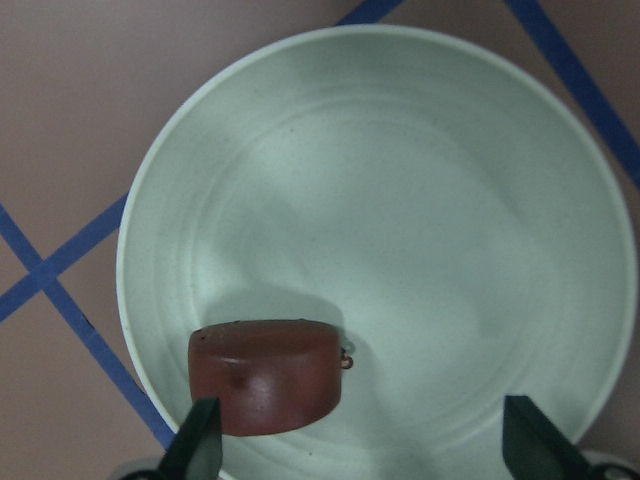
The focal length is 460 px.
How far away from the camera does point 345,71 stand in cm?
18.1

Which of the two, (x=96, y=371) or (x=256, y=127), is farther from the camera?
(x=96, y=371)

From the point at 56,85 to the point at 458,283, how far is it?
197 millimetres

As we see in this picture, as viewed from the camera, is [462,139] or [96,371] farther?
[96,371]

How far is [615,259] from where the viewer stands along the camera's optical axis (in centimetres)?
17.2

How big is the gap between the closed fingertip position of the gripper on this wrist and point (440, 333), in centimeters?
5.8

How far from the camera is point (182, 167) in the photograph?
188 mm

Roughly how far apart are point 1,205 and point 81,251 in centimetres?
4.4

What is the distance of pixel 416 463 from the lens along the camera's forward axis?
20.5cm

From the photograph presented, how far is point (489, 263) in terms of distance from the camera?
194 millimetres

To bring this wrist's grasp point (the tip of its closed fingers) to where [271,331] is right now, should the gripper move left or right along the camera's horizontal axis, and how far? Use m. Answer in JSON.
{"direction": "left", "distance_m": 0.033}

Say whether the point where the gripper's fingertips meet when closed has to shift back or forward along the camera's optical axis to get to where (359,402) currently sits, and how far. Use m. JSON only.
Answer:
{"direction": "forward", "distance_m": 0.048}

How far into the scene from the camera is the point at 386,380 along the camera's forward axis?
8.12 inches

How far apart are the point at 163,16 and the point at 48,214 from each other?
0.340 ft

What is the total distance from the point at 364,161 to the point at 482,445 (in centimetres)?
13.2

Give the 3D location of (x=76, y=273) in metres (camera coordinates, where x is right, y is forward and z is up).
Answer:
(-0.116, 0.216, -0.016)

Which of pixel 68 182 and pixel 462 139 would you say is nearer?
pixel 462 139

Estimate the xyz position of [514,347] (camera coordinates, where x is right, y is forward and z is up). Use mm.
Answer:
(81, 197, -46)

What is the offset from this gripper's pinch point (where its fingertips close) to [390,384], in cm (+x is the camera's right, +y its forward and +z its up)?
(1.8, 4.6, -0.6)

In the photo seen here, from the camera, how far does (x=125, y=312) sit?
0.187m

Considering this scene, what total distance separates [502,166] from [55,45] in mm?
198

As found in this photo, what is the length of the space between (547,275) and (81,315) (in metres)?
0.210

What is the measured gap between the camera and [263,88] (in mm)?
182

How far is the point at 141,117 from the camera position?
0.666 ft

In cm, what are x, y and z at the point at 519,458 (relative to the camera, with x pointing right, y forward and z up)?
(5.6, 13.3, -6.3)
